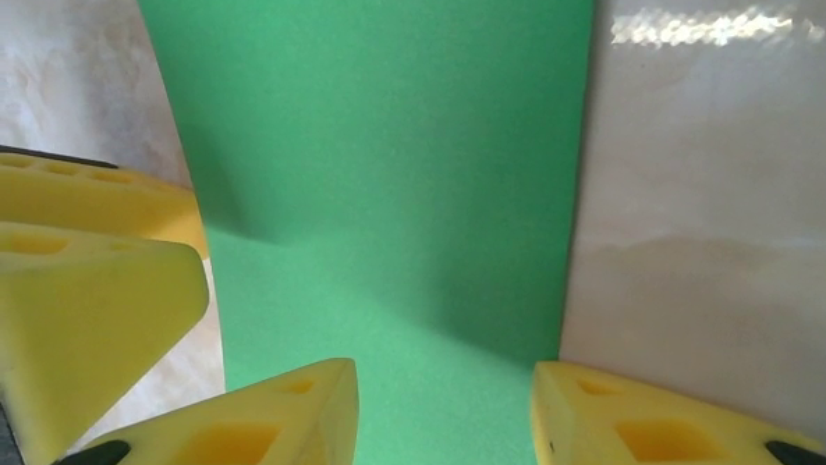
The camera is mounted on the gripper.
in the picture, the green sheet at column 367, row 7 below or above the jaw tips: above
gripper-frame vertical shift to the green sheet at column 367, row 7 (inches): up 2.3
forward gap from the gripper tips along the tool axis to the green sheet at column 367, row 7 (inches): 1.0
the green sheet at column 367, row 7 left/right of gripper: left
